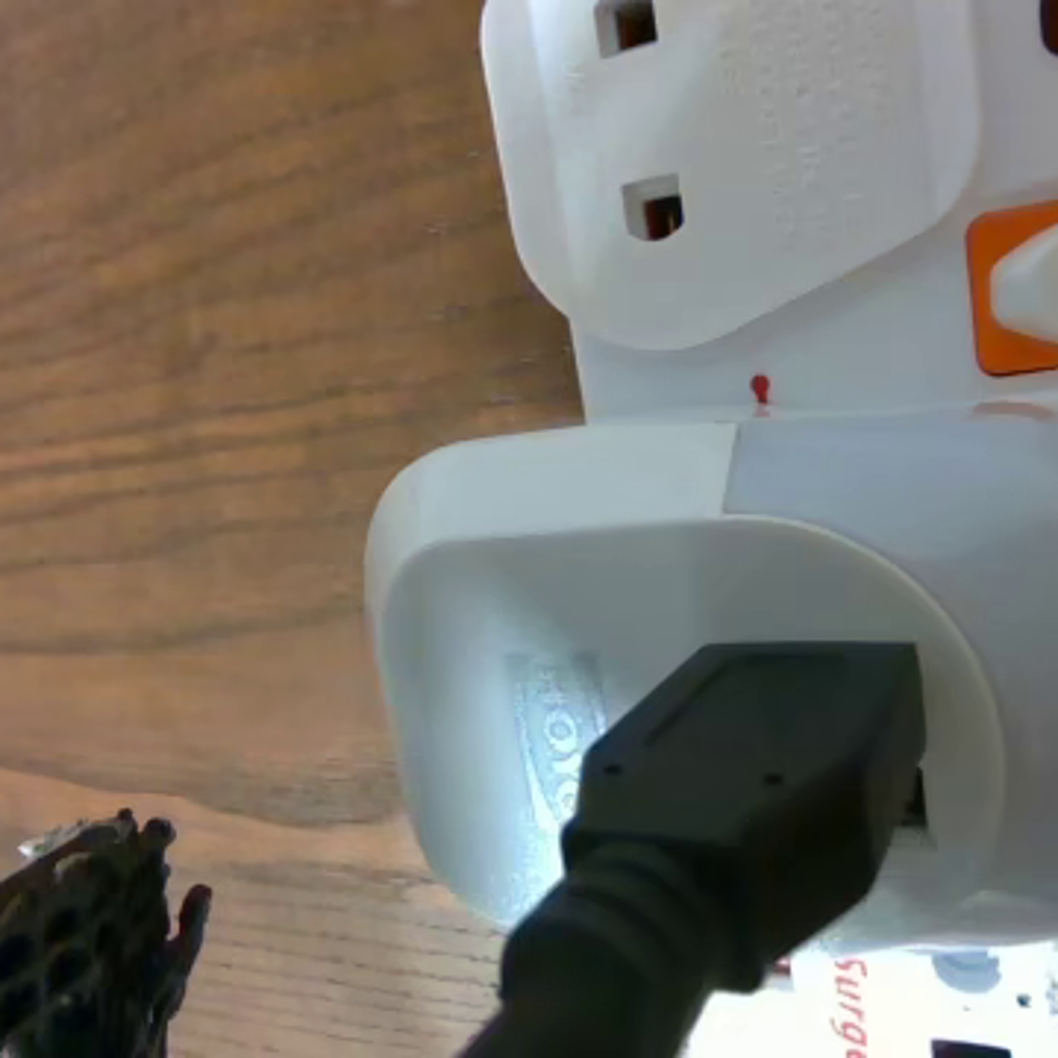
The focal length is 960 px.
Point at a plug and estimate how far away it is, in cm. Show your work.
Position in the image: (742, 133)
Opposite edges: (504, 174), (971, 174)
Apparent span = 971 - 504 = 467 px
Real span ≈ 4.6 cm
Distance from the camera = focal length × real span / apparent span = 960 × 4.6 / 467 = 9.5 cm
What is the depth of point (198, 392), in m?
0.161
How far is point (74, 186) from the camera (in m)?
0.161
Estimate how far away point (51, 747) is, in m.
0.198
